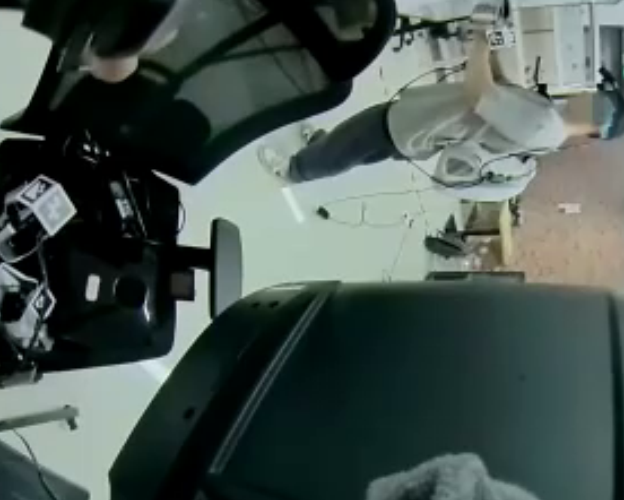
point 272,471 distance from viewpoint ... 9.8 inches
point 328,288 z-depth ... 17.4 inches
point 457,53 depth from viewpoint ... 150.8 inches
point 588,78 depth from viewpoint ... 126.5 inches
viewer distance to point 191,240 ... 61.1 inches
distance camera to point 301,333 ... 15.1 inches
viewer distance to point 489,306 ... 11.4 inches
